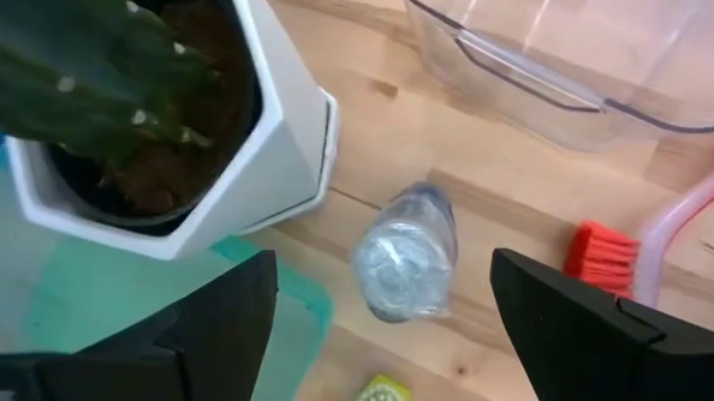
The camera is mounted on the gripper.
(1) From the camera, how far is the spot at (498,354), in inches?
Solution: 10.4 inches
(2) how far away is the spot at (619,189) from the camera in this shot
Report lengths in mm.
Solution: 256 millimeters
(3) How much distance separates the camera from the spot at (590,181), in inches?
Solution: 10.2 inches
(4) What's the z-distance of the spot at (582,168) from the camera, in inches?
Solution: 10.2 inches
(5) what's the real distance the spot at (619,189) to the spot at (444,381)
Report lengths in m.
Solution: 0.175 meters
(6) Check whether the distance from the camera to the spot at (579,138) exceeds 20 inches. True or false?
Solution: False
